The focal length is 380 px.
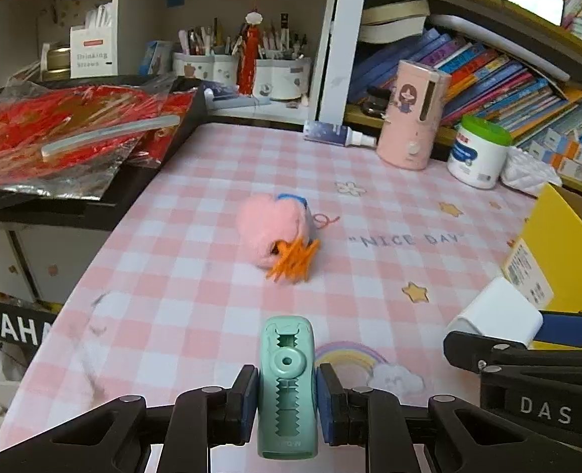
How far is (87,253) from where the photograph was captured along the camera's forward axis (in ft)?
2.974

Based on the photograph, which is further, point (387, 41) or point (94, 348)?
point (387, 41)

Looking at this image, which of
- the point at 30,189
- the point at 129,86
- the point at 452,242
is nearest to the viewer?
the point at 30,189

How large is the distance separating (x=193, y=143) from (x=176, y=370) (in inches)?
15.60

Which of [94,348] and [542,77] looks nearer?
[94,348]

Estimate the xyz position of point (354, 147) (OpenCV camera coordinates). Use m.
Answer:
(0.104, -0.148, 0.604)

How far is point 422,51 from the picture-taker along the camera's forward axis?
61.2 cm

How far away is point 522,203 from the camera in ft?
1.829

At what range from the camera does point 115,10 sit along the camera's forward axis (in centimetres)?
56.1

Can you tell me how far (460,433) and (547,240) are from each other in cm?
31.7

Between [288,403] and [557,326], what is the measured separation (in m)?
0.171

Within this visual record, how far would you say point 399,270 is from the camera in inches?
14.02

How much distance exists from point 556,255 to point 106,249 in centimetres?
42.5

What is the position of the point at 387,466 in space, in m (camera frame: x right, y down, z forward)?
(0.019, 0.044, 0.060)

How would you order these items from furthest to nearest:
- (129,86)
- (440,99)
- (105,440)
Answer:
1. (129,86)
2. (440,99)
3. (105,440)

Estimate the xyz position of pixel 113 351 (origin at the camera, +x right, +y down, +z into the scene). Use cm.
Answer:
(-12.8, 7.9, 23.8)

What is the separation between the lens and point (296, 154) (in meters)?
0.547

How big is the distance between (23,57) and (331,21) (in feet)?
2.644

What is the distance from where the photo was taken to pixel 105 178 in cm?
33.3

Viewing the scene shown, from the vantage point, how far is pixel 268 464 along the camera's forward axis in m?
0.187

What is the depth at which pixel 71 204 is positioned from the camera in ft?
1.244

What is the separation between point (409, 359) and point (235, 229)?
20.7 cm
